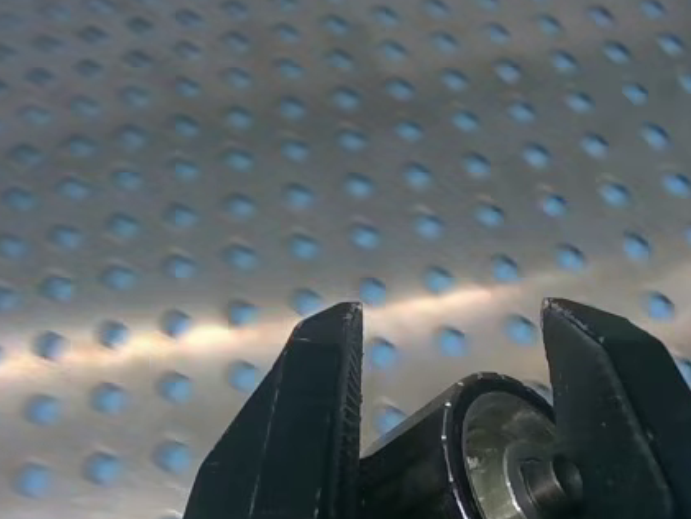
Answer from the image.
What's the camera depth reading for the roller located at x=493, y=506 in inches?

3.3

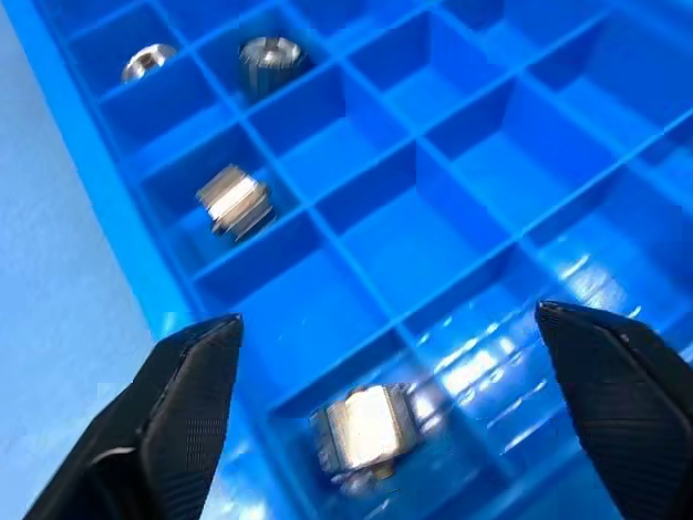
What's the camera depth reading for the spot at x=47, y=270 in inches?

8.0

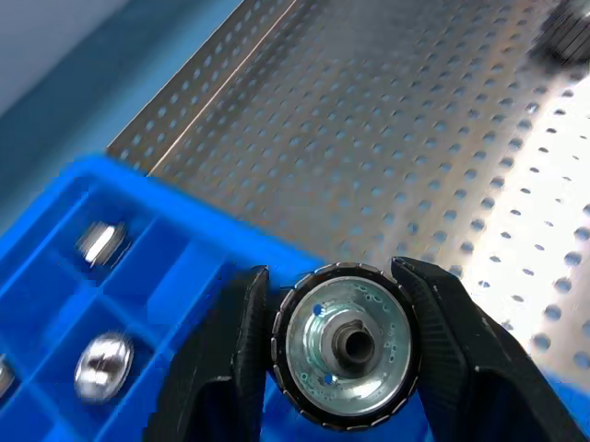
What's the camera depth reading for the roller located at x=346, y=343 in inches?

3.2

